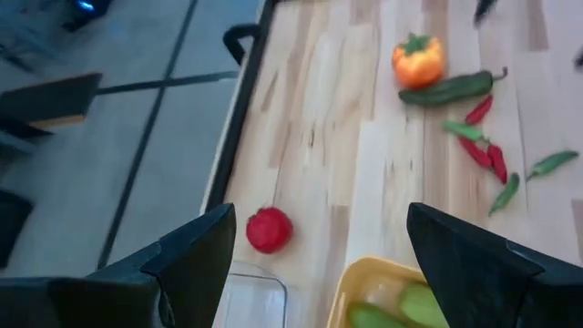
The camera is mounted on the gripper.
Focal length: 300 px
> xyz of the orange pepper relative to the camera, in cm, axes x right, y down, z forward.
(18.2, -15.9, 43.0)
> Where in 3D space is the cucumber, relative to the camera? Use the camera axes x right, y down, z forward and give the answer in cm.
(23.1, -11.6, 43.1)
